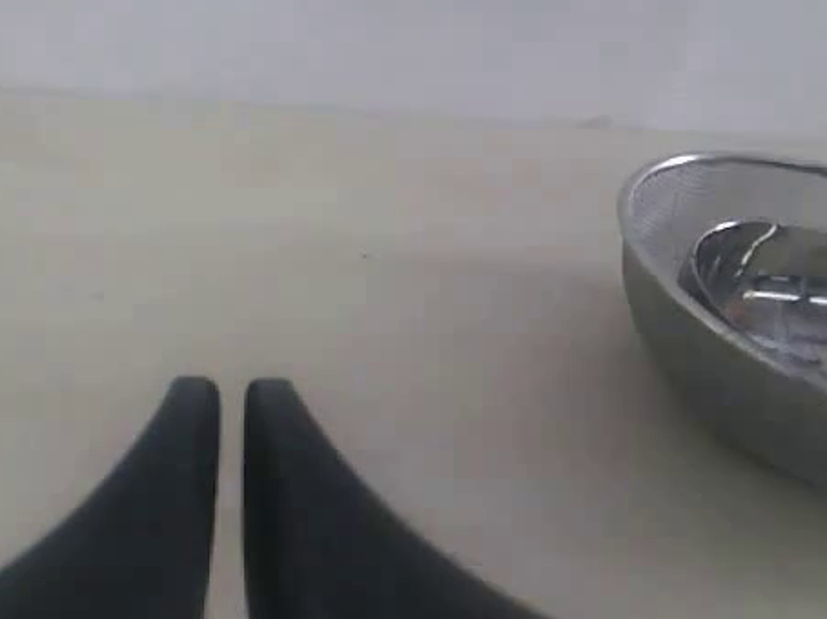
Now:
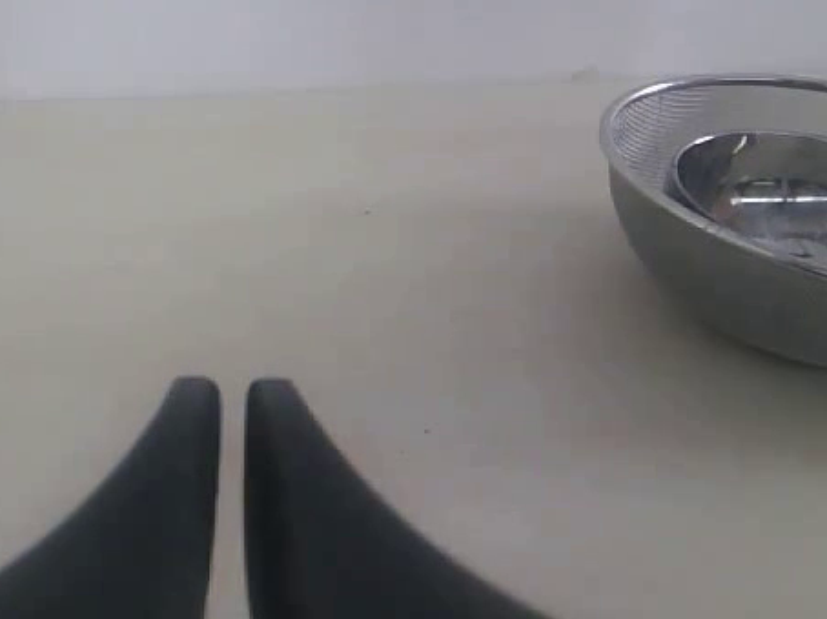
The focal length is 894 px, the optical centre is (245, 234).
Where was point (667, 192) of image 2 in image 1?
[681, 281]
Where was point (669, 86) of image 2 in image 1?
[695, 159]
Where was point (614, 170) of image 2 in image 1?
[628, 248]
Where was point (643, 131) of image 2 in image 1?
[663, 208]
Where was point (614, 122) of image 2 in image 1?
[634, 195]
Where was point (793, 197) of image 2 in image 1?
[808, 297]
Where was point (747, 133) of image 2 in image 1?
[774, 224]
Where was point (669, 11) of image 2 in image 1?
[697, 70]
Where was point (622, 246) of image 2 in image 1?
[625, 323]
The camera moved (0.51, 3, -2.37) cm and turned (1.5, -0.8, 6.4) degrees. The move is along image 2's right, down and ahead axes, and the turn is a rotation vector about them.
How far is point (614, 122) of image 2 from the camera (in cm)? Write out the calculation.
In image 1: (634, 195)
Lens distortion: small
With the camera's turn undone = (634, 195) rotated by (-1.5, 0.8, -6.4) degrees = (643, 174)
Parallax in y = 174 − 122 = 52 px
Pixels from centre = 174 − 234 = -60 px
Depth = (focal length × move down − pixels from centre × move ahead) ÷ parallax = (894 × 3 − (-60) × (-2.37)) ÷ 52 = (2682 − 142.2) ÷ 52 = 2539.8 ÷ 52 = 48.8 cm
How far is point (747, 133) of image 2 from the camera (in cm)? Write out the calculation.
In image 1: (774, 224)
Lens distortion: small
With the camera's turn undone = (774, 224) rotated by (-1.5, 0.8, -6.4) degrees = (787, 187)
Parallax in y = 187 − 133 = 54 px
Pixels from centre = 187 − 234 = -47 px
Depth = (focal length × move down − pixels from centre × move ahead) ÷ parallax = (894 × 3 − (-47) × (-2.37)) ÷ 54 = (2682 − 111.39) ÷ 54 = 2570.61 ÷ 54 = 47.6 cm
